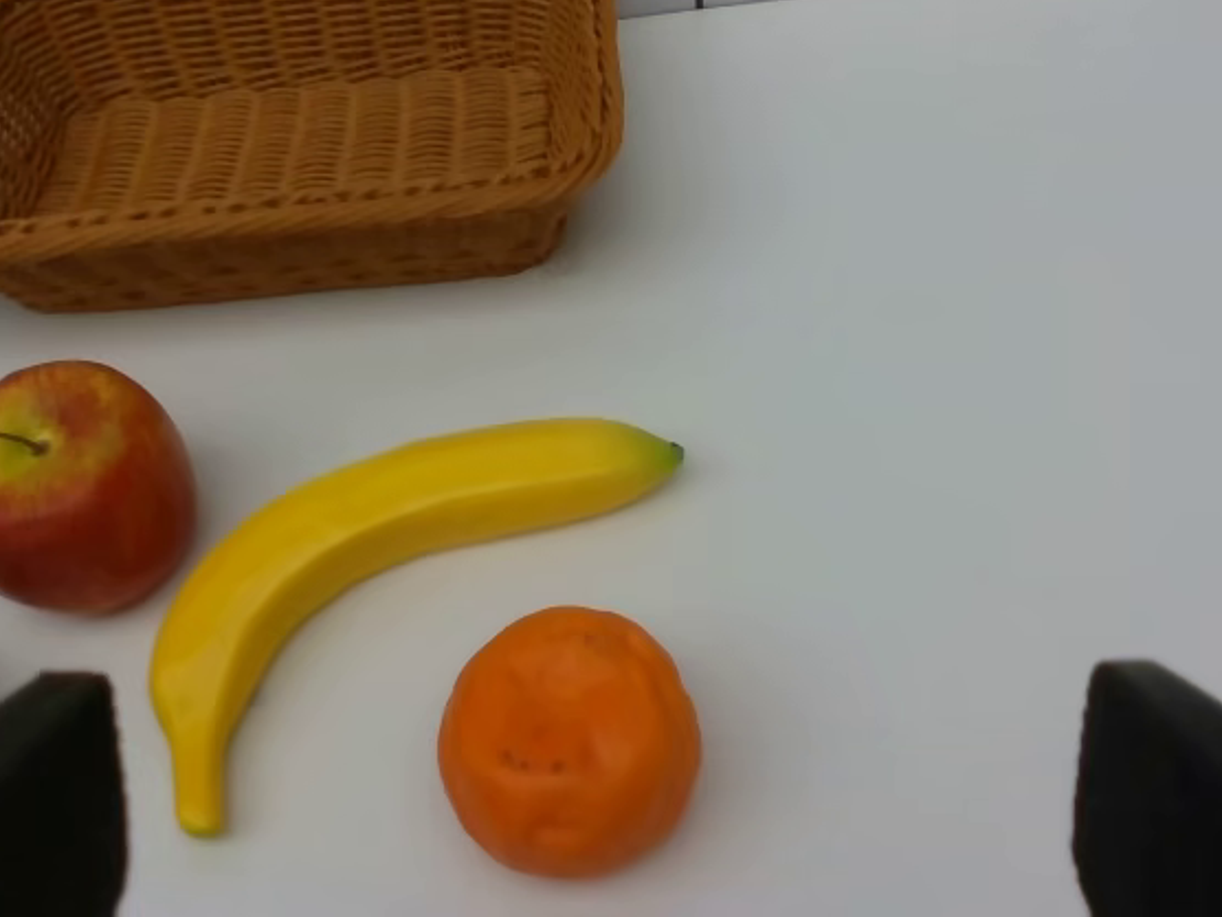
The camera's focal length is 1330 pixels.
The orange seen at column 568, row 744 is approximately 0.07m in width.
